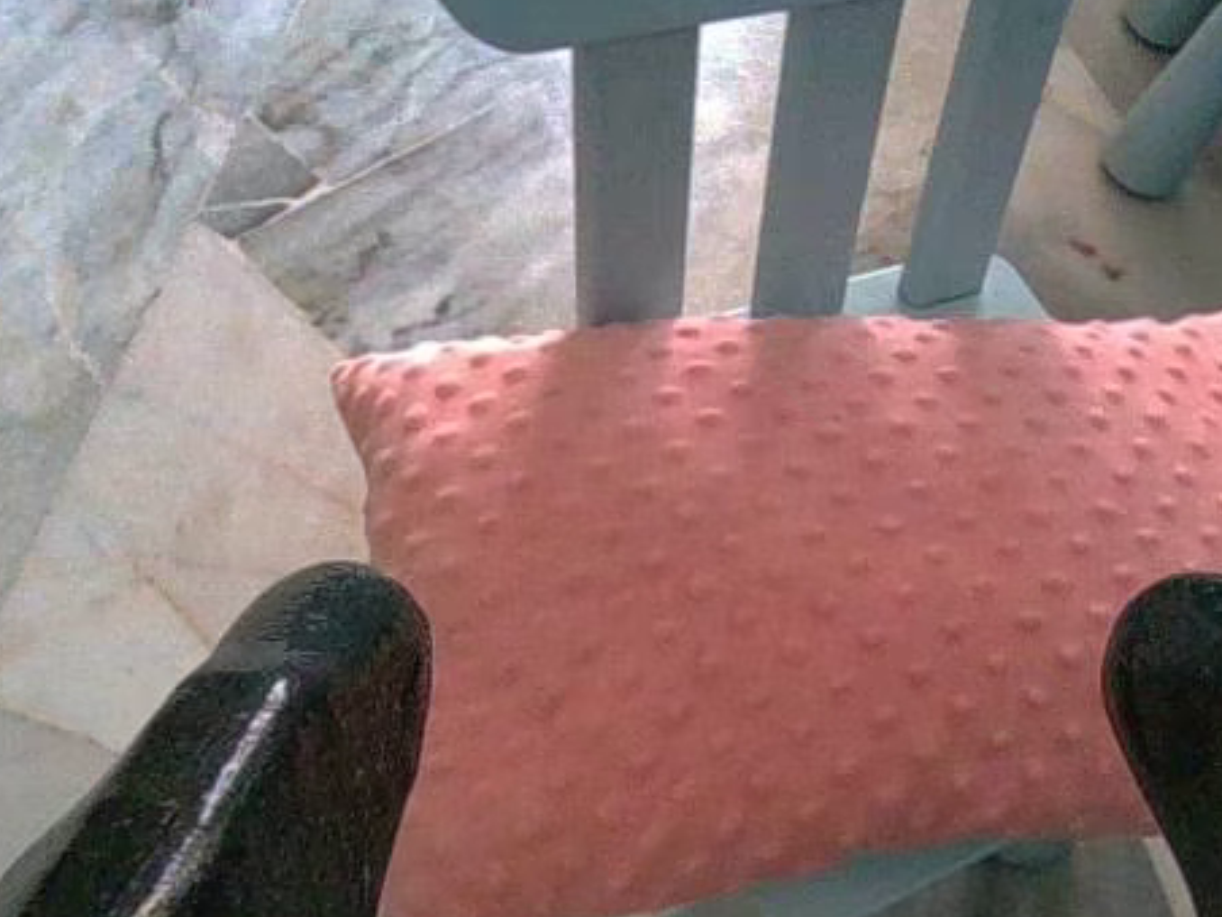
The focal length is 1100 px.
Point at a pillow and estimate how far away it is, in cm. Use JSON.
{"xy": [858, 588], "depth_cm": 38.4}
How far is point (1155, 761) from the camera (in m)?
0.096
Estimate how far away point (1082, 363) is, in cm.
46.0
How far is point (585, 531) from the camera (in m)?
0.380
